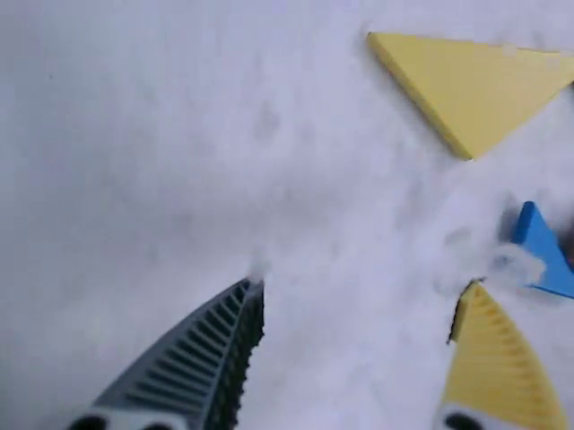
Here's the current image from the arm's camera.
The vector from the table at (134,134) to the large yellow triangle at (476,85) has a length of 13.3 centimetres.
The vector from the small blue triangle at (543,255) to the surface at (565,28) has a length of 9.1 centimetres.
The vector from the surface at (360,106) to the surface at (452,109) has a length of 3.4 centimetres.
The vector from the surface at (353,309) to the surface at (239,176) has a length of 7.2 centimetres.
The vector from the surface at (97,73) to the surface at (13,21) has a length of 4.0 centimetres.
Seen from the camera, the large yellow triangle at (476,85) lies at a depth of 15.3 centimetres.
